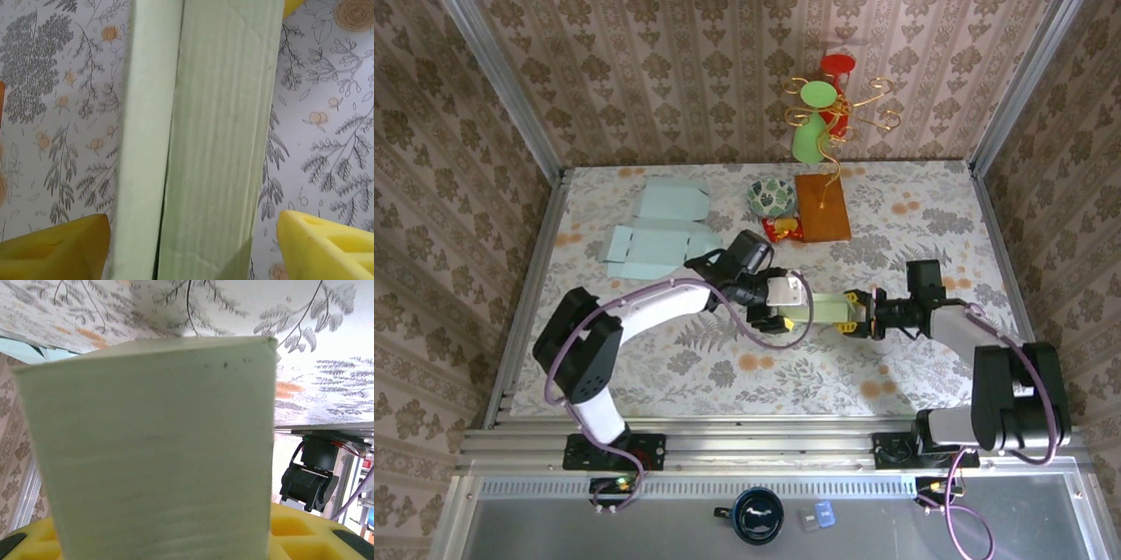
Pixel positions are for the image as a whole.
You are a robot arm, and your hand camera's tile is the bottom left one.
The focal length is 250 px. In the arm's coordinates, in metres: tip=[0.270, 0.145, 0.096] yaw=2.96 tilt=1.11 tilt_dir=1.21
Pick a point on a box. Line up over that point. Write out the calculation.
Box: at (156, 448)
Where the gripper would land: (247, 286)
Error right in the picture ≈ -0.013 m
Error up in the picture ≈ 0.046 m (measured in the arm's xy plane; from this camera angle, the point appears below the landing spot)
Picture right, in the arm's axes = (cos(yaw), sin(yaw)) = (cos(2.96), sin(2.96)) = (-0.984, 0.181)
Picture up, in the arm's axes = (-sin(yaw), cos(yaw)) = (-0.181, -0.984)
Move = error right × picture right + error up × picture up = -0.013 × (-0.984, 0.181) + 0.046 × (-0.181, -0.984) = (0.004, -0.048) m
New position = tip + move = (0.270, 0.145) + (0.004, -0.048) = (0.274, 0.097) m
Distance to move = √(0.004² + (-0.048)²) = 0.048 m
Already lined up (within 0.02 m)? 0.048 ≥ 0.02, so no
